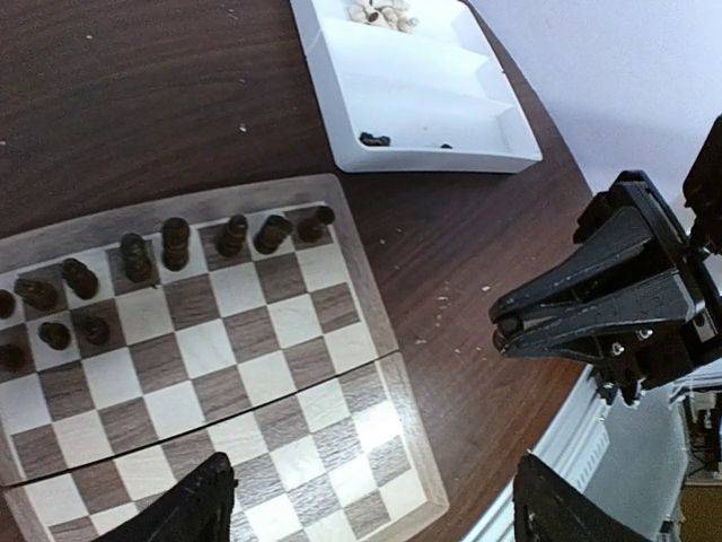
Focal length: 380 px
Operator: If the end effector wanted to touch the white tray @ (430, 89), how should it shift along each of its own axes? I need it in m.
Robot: 0.063 meters to the right, 0.125 meters up, 0.392 meters forward
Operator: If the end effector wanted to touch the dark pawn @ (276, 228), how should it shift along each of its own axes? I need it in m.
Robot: 0.057 meters to the left, 0.027 meters up, 0.144 meters forward
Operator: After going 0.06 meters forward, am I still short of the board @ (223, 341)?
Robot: Yes
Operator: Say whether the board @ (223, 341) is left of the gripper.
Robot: Yes
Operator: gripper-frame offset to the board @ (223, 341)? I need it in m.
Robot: 0.092 meters to the left, 0.036 meters down, 0.120 meters forward
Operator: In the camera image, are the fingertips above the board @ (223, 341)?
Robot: No
